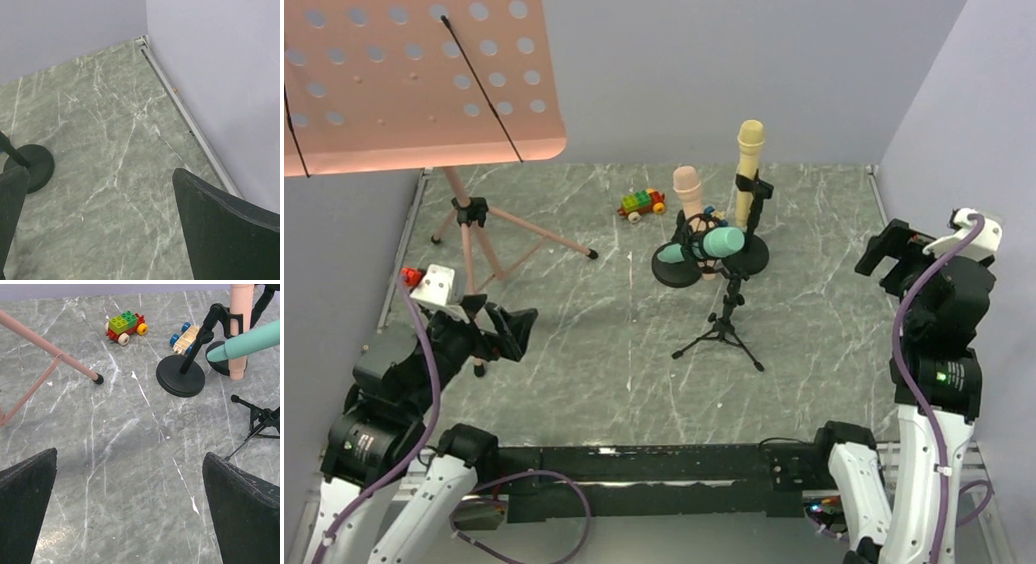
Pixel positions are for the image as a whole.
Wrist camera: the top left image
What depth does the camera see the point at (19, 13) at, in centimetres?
52.7cm.

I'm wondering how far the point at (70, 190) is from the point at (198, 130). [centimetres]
29.3cm.

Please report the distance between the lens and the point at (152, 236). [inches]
17.5in.

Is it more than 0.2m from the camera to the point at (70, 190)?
Yes.

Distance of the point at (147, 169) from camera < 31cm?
No.

